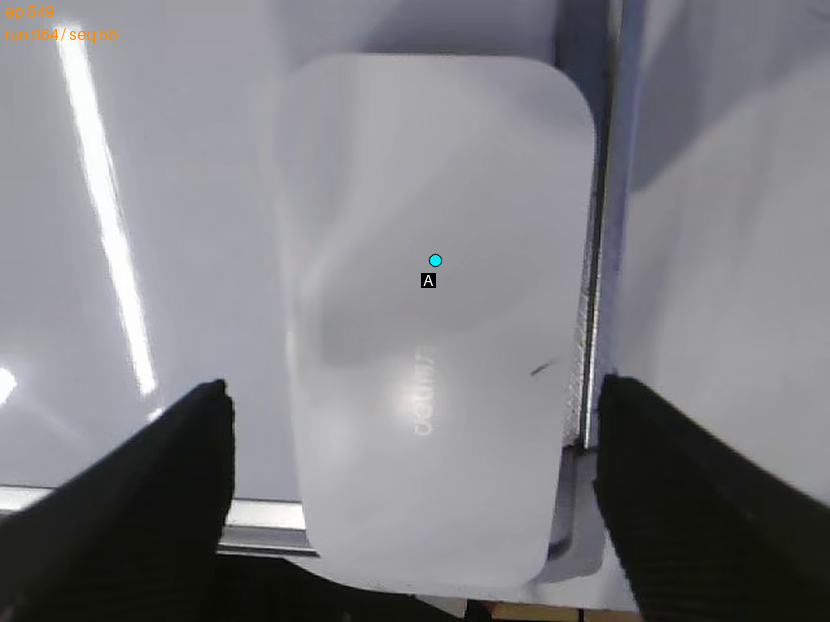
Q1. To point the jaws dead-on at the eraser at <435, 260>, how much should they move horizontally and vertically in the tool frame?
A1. Move 0.005 metres right and 0.027 metres up.

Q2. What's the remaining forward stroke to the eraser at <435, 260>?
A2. 0.016 metres in the pointing direction.

